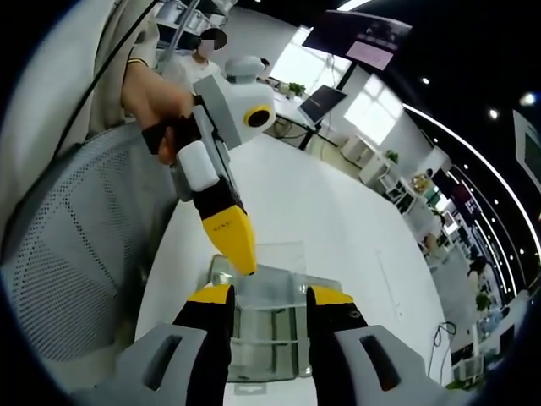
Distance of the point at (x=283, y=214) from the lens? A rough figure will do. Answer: Around 415 mm.
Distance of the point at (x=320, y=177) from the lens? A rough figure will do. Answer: Around 679 mm.
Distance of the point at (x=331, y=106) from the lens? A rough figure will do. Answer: Around 711 mm.
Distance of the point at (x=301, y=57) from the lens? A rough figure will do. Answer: Around 3209 mm.
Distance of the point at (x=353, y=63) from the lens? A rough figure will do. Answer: Around 668 mm.
